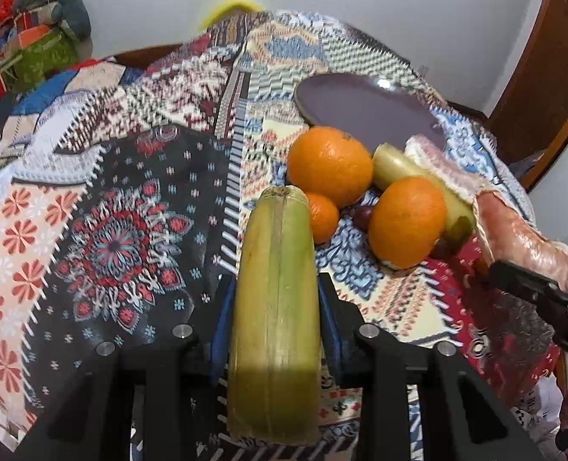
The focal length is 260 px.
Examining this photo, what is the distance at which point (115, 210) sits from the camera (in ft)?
0.508

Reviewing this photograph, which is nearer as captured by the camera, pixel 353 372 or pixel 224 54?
pixel 353 372

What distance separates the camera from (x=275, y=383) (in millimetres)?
78

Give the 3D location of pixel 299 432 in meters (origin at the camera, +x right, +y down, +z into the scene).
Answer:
(0.006, 0.072, 0.073)

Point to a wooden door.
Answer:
[551,67]

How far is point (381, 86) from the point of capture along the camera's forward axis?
0.320m

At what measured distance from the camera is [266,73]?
339 mm

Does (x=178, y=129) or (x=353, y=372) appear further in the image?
(x=178, y=129)

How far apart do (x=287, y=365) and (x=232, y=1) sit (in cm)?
152.2

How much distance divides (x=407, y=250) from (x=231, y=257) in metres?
0.107

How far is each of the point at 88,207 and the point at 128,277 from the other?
76 mm

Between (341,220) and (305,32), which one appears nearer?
(341,220)

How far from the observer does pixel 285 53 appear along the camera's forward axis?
40.2 centimetres

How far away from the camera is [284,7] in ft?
3.365

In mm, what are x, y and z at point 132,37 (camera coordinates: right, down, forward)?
(-849, -1071, 988)

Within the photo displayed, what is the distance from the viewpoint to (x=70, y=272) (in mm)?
133

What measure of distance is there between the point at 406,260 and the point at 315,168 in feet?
0.280

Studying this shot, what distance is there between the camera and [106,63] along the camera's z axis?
617mm
